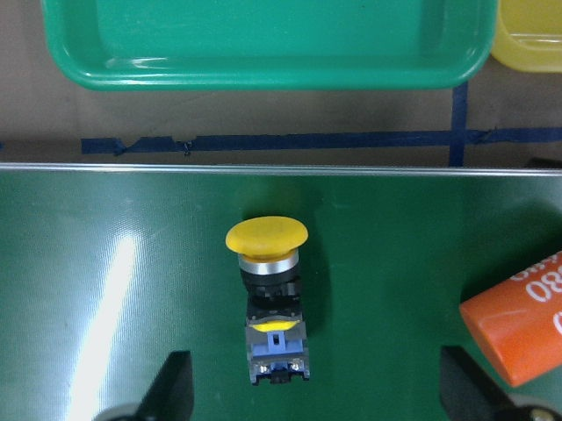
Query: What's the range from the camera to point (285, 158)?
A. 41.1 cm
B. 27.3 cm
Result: B. 27.3 cm
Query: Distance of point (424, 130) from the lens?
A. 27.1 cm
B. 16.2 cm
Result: A. 27.1 cm
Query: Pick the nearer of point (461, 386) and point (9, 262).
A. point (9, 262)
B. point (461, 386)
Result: B. point (461, 386)
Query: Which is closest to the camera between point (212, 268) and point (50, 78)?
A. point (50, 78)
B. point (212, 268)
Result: B. point (212, 268)
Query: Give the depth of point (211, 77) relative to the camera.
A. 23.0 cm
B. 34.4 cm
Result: A. 23.0 cm
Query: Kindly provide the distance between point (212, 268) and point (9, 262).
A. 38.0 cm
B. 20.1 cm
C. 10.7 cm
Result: C. 10.7 cm
